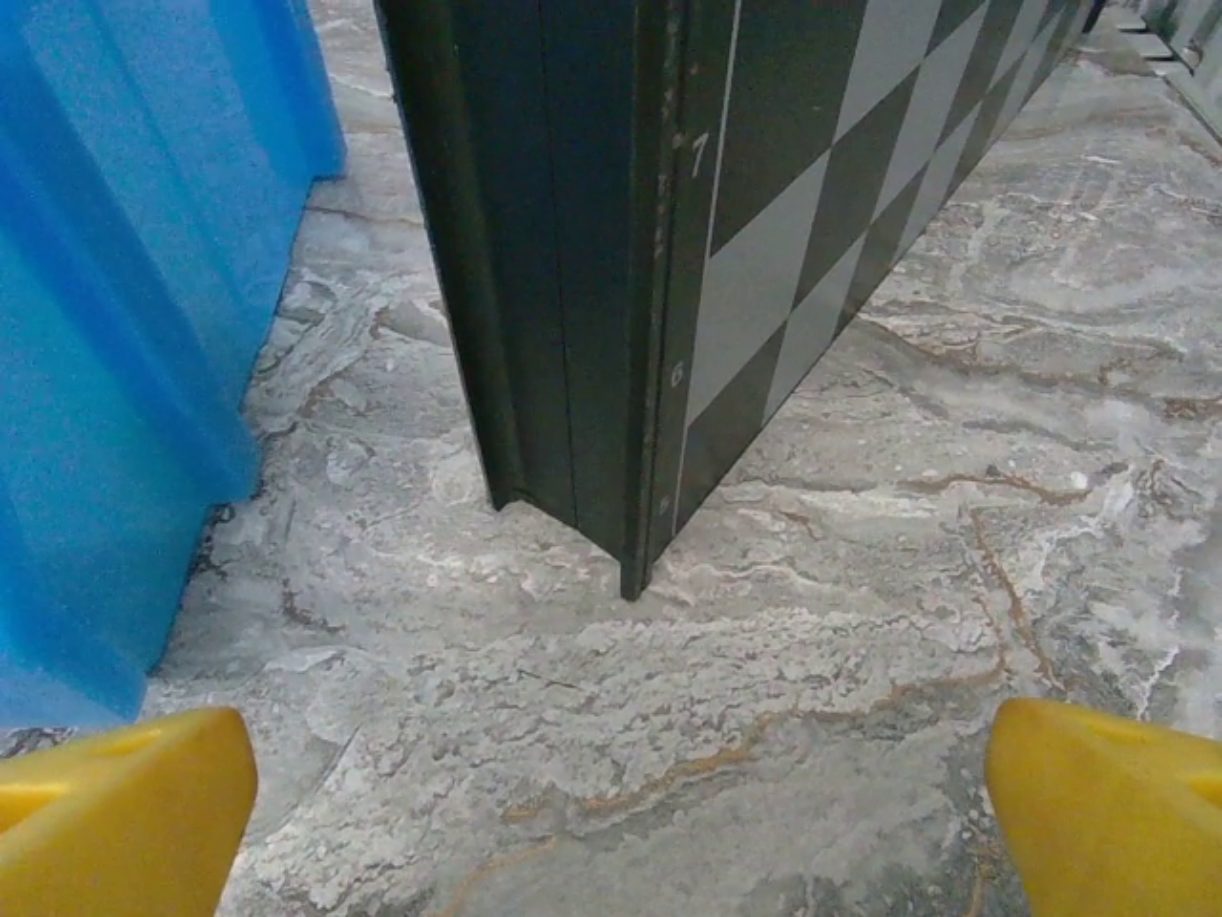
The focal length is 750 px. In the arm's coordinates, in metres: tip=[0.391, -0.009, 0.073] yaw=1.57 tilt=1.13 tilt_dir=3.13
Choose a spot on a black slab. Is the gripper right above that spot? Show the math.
Black slab: pixel (631, 249)
Going straight down, the gripper lands at: (621, 845)
Offset right in the picture ≈ 0.002 m
Offset up in the picture ≈ 0.049 m
Picture right, in the arm's axes = (cos(yaw), sin(yaw)) = (cos(1.57), sin(1.57)) = (0.001, 1.000)
Picture up, in the arm's axes = (-sin(yaw), cos(yaw)) = (-1.000, 0.001)
Move = offset right × picture right + offset up × picture up = 0.002 × (0.001, 1.000) + 0.049 × (-1.000, 0.001) = (-0.049, 0.002) m
Goal = tip + move = (0.391, -0.009) + (-0.049, 0.002) = (0.342, -0.007) m
Distance to move = √((-0.049)² + 0.002²) = 0.049 m
Lined up (within 0.02 m)? 0.049 ≥ 0.02, so no
